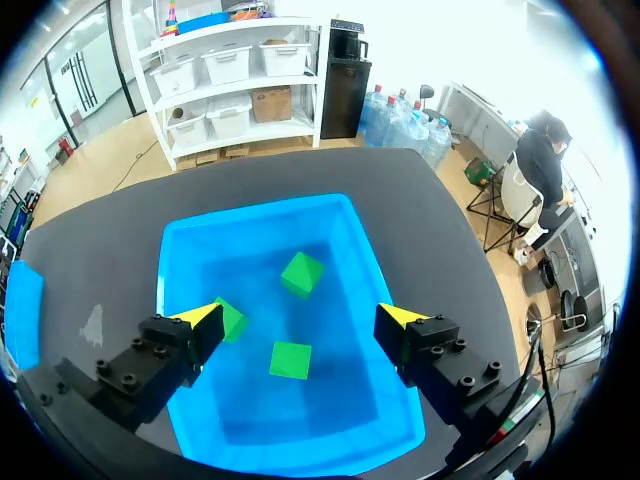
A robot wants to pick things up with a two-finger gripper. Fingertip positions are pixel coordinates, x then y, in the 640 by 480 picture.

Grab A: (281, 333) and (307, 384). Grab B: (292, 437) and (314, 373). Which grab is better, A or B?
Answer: A

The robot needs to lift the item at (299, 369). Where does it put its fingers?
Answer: [[263, 354], [320, 363]]

